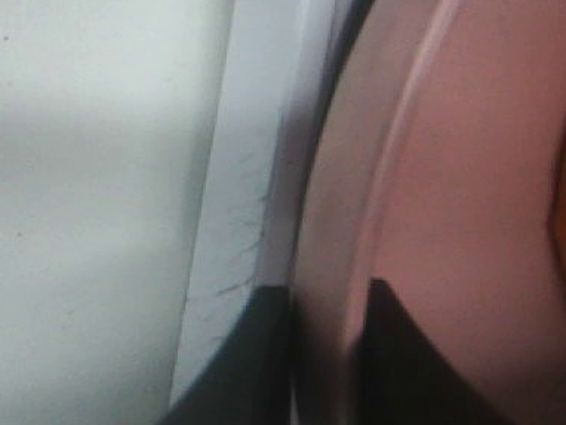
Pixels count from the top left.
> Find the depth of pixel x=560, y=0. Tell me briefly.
From the lens, pixel x=560, y=0 is about 15.6 centimeters away.
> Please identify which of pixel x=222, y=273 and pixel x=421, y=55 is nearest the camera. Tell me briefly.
Of pixel x=222, y=273 and pixel x=421, y=55, the camera is closer to pixel x=421, y=55.
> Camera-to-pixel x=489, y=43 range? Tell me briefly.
From where the picture was taken, pixel x=489, y=43 is about 15.1 centimeters away.
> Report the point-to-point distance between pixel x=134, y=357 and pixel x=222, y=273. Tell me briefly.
A string stretched from pixel x=134, y=357 to pixel x=222, y=273 would measure 4.2 centimeters.
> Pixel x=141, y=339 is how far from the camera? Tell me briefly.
The distance between the lens and pixel x=141, y=339 is 18.2 centimeters.
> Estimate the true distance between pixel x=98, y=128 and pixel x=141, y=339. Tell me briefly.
Straight-line distance, pixel x=98, y=128 to pixel x=141, y=339: 5.3 centimeters.
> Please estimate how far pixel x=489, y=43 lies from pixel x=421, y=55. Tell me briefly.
A string stretched from pixel x=489, y=43 to pixel x=421, y=55 would measure 6.0 centimeters.
